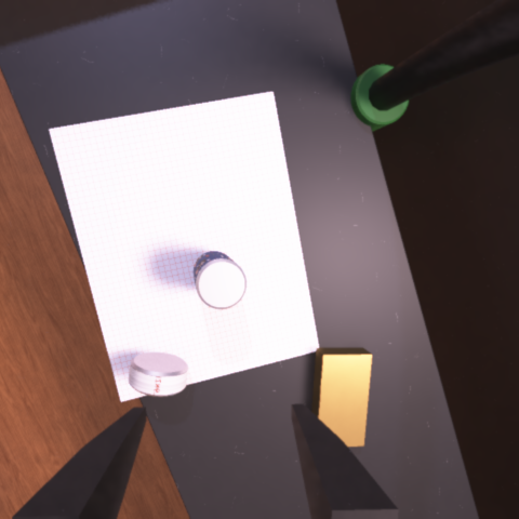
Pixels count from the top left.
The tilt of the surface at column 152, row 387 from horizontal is 7 deg.
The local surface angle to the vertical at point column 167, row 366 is 0 deg.
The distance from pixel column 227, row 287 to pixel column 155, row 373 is 16.3 cm.
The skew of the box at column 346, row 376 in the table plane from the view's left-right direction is 87 deg.
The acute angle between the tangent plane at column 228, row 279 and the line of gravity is 90 deg.
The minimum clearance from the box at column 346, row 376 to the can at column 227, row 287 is 18.5 cm.
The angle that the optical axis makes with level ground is 77 deg.
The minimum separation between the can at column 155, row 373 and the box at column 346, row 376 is 21.4 cm.
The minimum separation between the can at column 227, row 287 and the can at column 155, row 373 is 10.8 cm.
